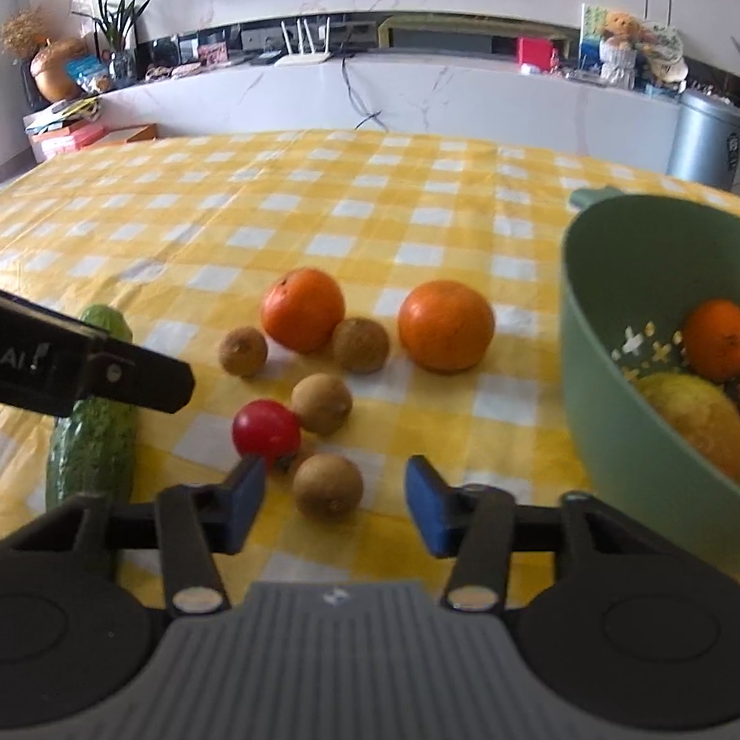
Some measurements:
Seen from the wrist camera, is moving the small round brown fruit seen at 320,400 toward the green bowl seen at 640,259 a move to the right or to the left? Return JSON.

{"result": "right"}

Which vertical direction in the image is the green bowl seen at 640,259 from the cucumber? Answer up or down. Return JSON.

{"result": "up"}

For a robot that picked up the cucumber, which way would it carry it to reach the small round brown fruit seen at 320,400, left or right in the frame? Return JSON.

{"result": "right"}

